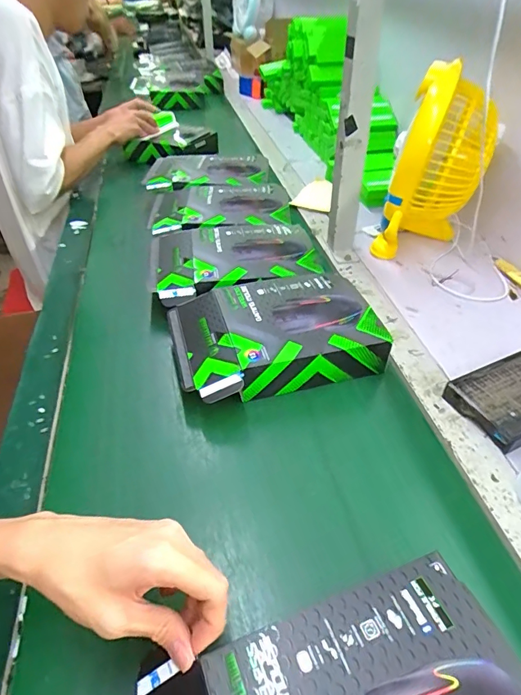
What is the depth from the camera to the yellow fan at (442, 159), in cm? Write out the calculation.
Edges: (456, 58), (394, 257)
True span across the line of sight ≈ 32.9 cm
Apparent span = √((456 - 394)² + (257 - 58)²) = 208 px
Focal length ≈ 440 px
Distance from the camera = focal length × true span / apparent span = 440 × 32.9 / 208 = 69.6 cm
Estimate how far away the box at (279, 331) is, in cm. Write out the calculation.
Edges: (177, 374), (390, 334)
True span across the line of sight ≈ 27.3 cm
Apparent span = √((390 - 177)² + (374 - 334)²) = 217 px
Distance from the camera = focal length × true span / apparent span = 440 × 27.3 / 217 = 55.4 cm
